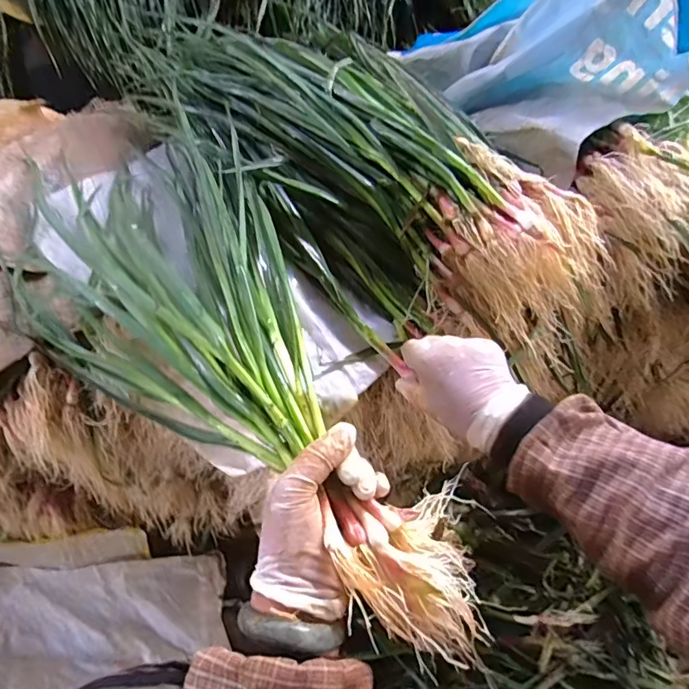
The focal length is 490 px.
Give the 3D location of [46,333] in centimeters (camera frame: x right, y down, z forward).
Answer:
(-31.3, -1.2, 51.3)

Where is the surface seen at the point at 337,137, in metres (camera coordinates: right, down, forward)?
(-0.008, -0.236, 0.558)

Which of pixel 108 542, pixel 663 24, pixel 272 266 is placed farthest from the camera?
pixel 108 542

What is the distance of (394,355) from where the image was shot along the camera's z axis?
0.51 meters

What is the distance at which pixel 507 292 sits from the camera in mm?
485

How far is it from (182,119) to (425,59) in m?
0.38

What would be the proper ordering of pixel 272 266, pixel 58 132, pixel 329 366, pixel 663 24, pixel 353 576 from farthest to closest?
pixel 58 132
pixel 663 24
pixel 329 366
pixel 272 266
pixel 353 576

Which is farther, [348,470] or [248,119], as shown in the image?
[248,119]

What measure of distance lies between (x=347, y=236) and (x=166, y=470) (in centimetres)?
34.6

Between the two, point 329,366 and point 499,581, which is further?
point 499,581

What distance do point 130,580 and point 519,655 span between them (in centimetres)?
51.6

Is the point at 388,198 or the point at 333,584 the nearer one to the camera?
the point at 333,584

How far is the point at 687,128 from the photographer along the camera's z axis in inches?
22.57

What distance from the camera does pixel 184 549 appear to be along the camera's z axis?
0.68 meters

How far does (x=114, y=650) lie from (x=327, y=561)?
0.55 meters

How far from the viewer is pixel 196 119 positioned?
0.64 metres

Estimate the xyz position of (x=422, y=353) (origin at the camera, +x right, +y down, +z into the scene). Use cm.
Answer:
(7.0, 0.9, 44.5)

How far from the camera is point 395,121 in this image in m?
0.54

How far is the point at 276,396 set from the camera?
374 millimetres

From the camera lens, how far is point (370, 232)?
1.808ft

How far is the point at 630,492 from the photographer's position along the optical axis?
329mm

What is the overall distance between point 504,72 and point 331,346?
17.01 inches
